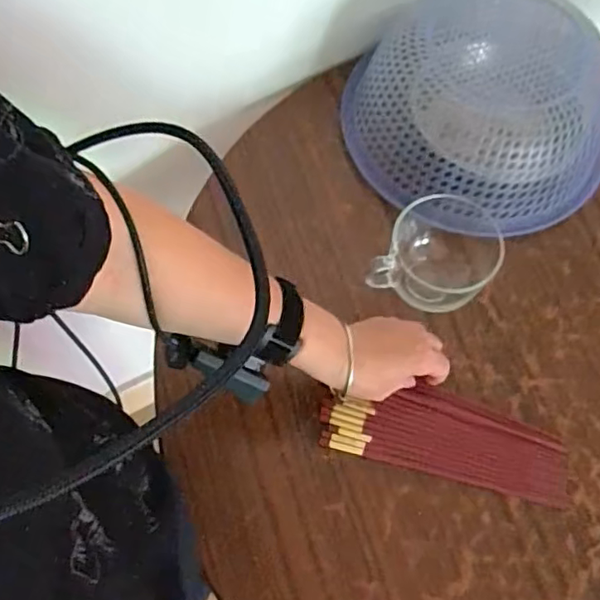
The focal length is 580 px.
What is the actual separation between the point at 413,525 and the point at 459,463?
0.074m

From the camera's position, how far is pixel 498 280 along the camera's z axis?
0.627 meters

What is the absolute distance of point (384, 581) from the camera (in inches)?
19.50

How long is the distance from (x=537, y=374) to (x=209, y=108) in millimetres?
467

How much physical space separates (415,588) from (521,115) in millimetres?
460

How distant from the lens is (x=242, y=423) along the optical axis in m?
0.548

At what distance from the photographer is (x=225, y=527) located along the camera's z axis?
51.4 cm

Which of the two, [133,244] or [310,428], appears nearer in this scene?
[133,244]

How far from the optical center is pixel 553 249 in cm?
65.4

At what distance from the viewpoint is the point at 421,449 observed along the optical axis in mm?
548

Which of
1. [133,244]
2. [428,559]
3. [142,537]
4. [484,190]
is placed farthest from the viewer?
[484,190]

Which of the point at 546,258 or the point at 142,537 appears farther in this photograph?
the point at 546,258

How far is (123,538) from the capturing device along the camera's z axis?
0.438 m

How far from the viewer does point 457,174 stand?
0.627 meters

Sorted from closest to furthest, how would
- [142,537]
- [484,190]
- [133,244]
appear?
[133,244]
[142,537]
[484,190]

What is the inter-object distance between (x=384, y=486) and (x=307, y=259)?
0.850 ft

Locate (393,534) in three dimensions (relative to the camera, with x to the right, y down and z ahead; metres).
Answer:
(0.088, 0.223, 0.516)

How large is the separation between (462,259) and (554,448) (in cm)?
21.7

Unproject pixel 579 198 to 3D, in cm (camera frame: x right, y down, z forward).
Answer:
(30.9, -10.3, 66.7)

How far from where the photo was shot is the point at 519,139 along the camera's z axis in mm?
596

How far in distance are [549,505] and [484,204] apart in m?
0.315

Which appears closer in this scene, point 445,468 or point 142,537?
point 142,537

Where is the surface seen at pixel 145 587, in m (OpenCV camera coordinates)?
(-0.122, 0.232, 0.430)
